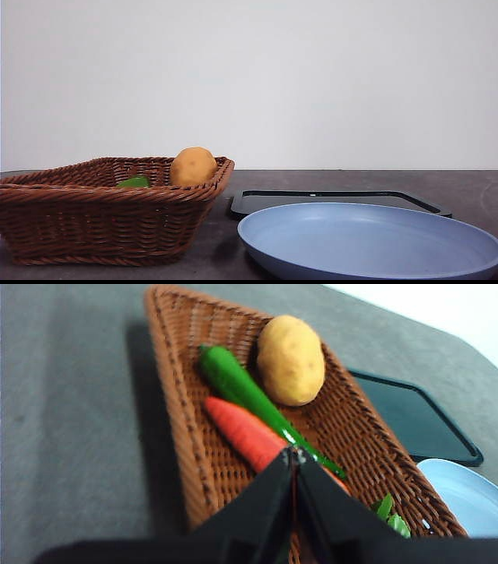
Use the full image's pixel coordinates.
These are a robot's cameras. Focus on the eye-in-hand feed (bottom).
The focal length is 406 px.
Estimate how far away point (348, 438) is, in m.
0.360
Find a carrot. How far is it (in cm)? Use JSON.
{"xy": [244, 432], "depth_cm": 29.6}
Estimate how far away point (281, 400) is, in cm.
37.9
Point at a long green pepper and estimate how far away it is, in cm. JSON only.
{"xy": [238, 388], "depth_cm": 33.8}
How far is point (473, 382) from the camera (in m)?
0.865
